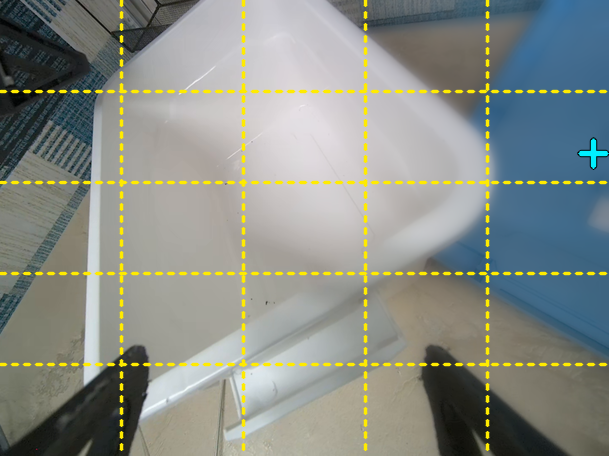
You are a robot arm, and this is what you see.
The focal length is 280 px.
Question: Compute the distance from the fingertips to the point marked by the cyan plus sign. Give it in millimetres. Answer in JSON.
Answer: {"estimate_mm": 318}

